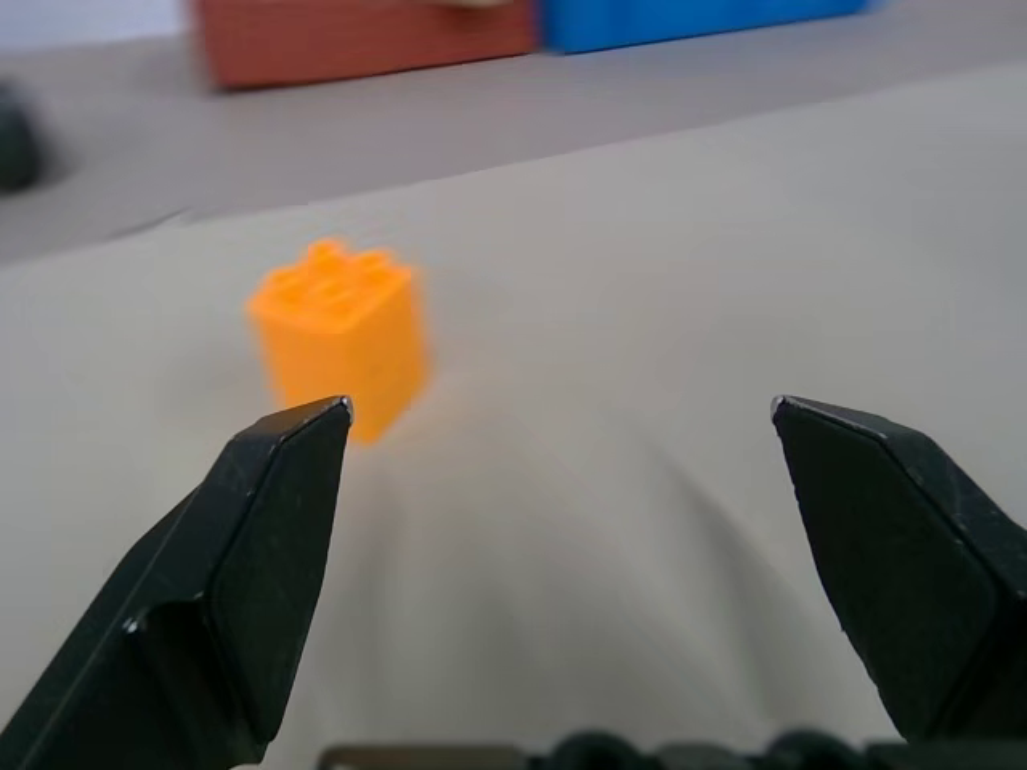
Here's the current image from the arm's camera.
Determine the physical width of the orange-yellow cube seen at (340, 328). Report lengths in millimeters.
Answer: About 52 mm.
